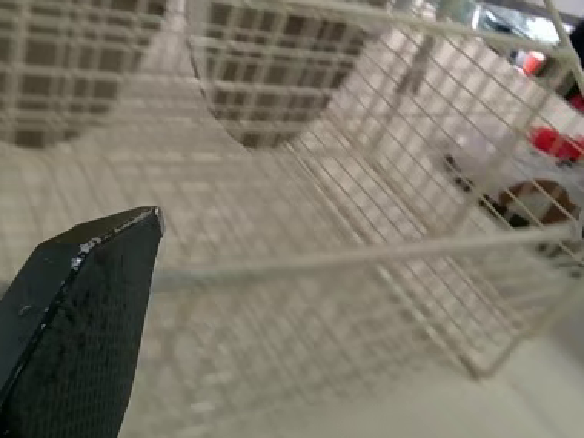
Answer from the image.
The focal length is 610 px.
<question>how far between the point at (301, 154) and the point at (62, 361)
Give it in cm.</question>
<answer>29.4 cm</answer>
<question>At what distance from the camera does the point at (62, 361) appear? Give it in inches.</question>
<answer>2.6 in</answer>
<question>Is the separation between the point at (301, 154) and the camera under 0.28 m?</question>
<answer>no</answer>
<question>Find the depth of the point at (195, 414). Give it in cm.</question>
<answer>21.0 cm</answer>
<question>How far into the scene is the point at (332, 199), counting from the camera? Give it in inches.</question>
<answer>13.1 in</answer>
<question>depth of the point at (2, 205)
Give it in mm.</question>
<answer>243 mm</answer>
